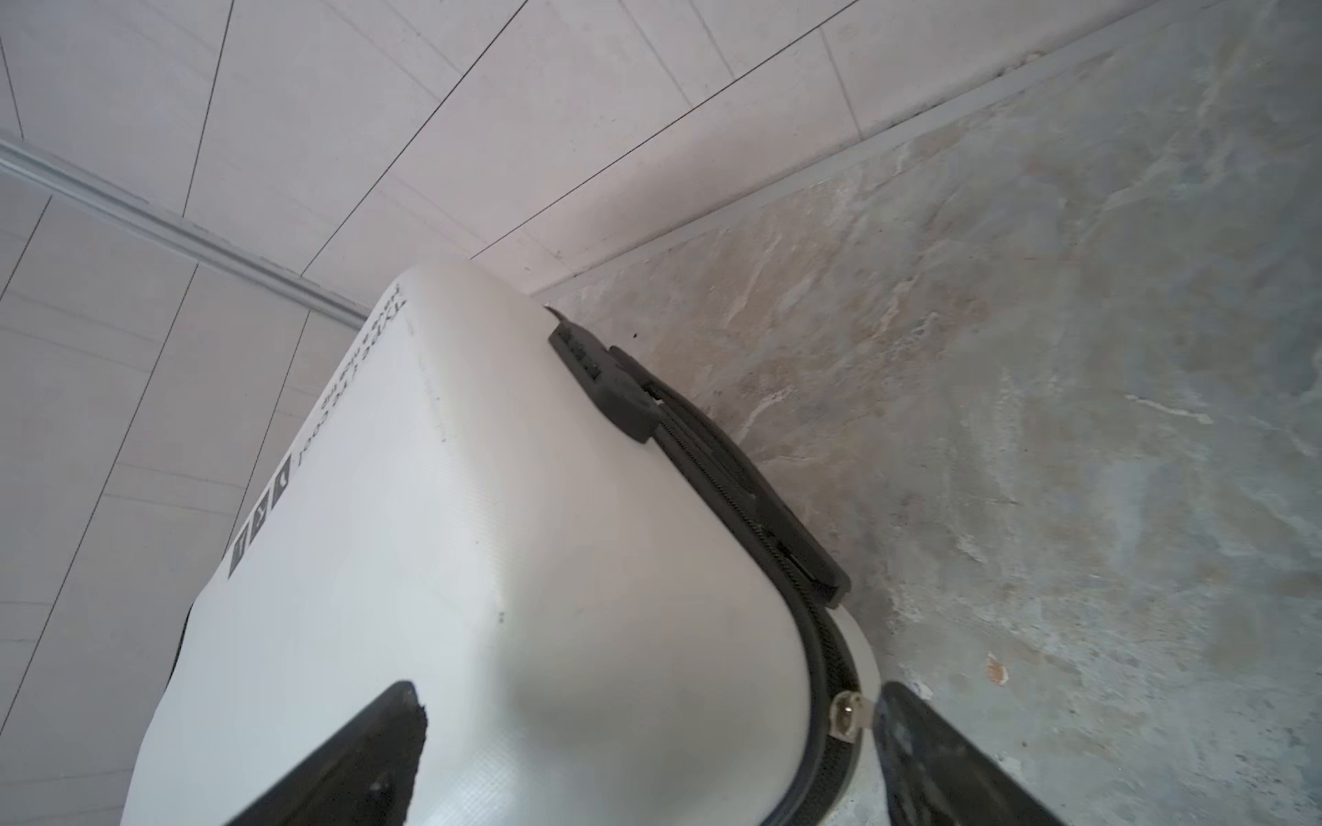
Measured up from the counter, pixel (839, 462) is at 0 mm.
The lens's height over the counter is 283 mm.
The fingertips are 203 mm off the counter.
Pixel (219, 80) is 321 mm above the counter.
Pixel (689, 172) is 27 mm above the counter.
